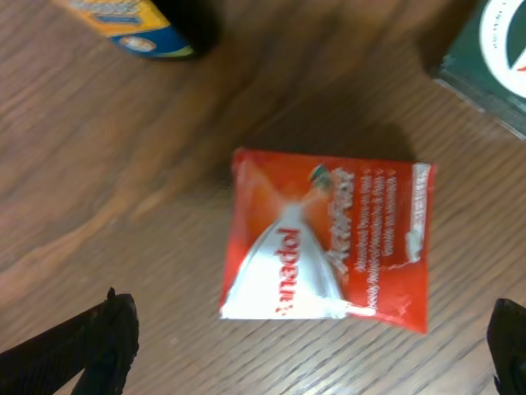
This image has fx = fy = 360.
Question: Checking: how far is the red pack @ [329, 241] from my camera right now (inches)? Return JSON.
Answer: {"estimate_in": 5.5}

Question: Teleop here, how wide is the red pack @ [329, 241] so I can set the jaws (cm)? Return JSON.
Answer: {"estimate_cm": 7.8}

